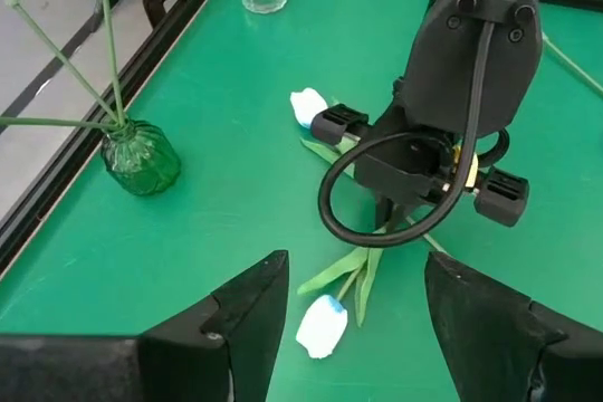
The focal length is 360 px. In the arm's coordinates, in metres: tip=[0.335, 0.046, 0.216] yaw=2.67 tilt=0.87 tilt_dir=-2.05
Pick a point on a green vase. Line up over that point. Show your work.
Green vase: pixel (140, 158)
Going straight down, the gripper lands at: (329, 355)
Error right in the picture ≈ -0.174 m
Error up in the picture ≈ 0.168 m
Picture right, in the arm's axes = (cos(yaw), sin(yaw)) = (cos(2.67), sin(2.67)) = (-0.891, 0.454)
Picture up, in the arm's axes = (-sin(yaw), cos(yaw)) = (-0.454, -0.891)
Move = error right · picture right + error up · picture up = -0.174 · (-0.891, 0.454) + 0.168 · (-0.454, -0.891) = (0.079, -0.229) m
New position = tip + move = (0.335, 0.046) + (0.079, -0.229) = (0.414, -0.183) m
Distance to move = √(0.079² + (-0.229)²) = 0.242 m
Lined up to begin with (within 0.02 m)? 0.242 ≥ 0.02, so no
